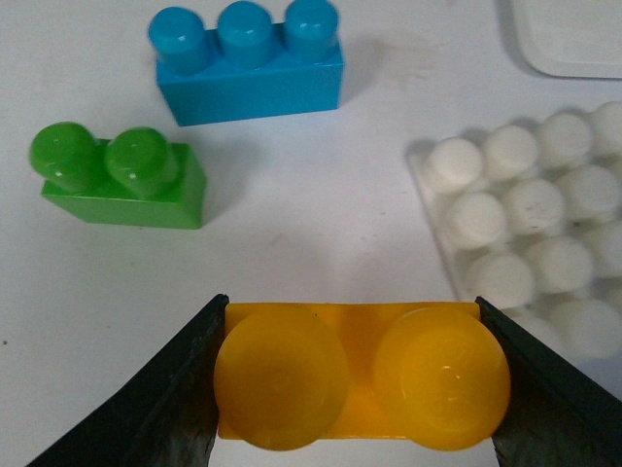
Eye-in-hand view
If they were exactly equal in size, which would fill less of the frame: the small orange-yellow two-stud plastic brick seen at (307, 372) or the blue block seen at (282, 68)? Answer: the blue block
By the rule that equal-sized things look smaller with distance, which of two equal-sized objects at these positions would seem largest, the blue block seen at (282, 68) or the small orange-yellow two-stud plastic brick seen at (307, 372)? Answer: the small orange-yellow two-stud plastic brick
